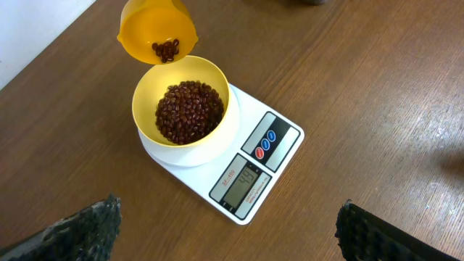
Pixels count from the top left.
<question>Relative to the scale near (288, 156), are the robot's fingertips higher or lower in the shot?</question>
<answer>Lower</answer>
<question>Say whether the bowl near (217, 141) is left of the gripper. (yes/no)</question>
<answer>Yes</answer>
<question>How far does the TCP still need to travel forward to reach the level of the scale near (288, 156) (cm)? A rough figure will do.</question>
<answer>20</answer>
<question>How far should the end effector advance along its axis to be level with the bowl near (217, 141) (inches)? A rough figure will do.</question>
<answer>8</answer>
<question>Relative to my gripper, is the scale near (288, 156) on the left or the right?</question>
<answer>right</answer>
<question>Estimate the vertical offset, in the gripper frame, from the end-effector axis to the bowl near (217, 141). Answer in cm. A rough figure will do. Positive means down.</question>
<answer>7</answer>
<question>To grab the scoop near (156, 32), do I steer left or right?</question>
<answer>left</answer>
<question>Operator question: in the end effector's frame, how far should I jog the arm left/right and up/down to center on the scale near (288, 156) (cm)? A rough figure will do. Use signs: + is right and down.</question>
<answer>(8, 10)</answer>
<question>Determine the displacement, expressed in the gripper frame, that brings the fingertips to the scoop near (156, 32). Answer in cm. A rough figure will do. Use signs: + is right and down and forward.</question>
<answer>(-6, -6, 15)</answer>
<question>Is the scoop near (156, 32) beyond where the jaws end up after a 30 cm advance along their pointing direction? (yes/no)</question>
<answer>No</answer>
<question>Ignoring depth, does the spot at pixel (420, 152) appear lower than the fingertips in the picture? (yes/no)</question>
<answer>No</answer>
